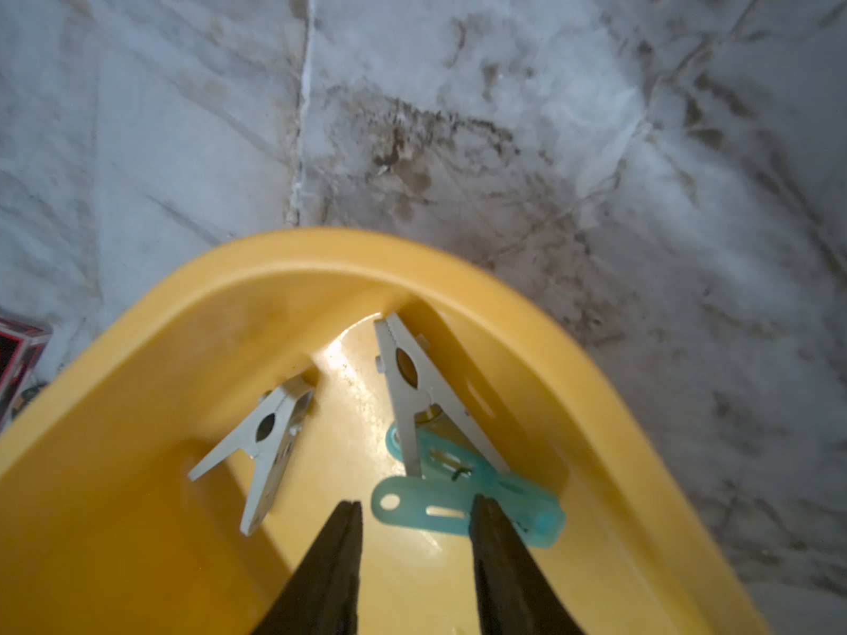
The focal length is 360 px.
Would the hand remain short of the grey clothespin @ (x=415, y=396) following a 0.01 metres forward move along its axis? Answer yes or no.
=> Yes
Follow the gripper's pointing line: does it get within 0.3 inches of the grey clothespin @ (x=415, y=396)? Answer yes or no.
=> No
